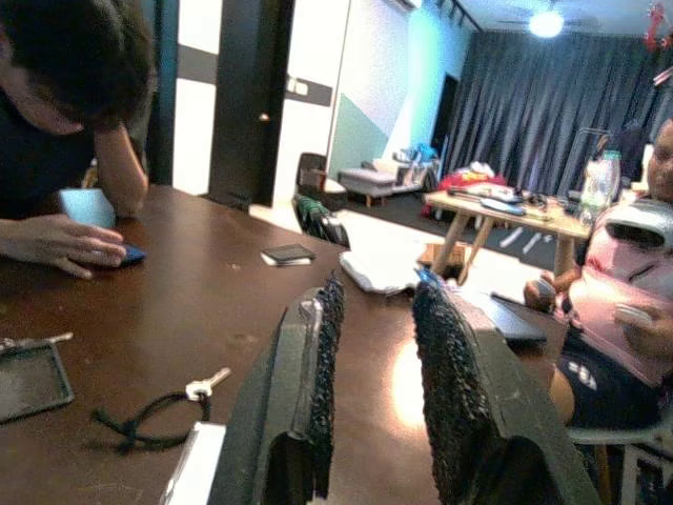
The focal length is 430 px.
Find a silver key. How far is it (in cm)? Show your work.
Position in the image: (197, 386)
Opposite edges: (186, 395), (225, 378)
Span in the image = √((225 − 186)² + (395 − 378)²) = 43 px
Real span ≈ 3.9 cm
Depth = focal length × real span / span in the image = 430 × 3.9 / 43 = 39.0 cm
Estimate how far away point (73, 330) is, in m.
0.444
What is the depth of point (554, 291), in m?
1.035
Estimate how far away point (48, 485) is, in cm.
27.7
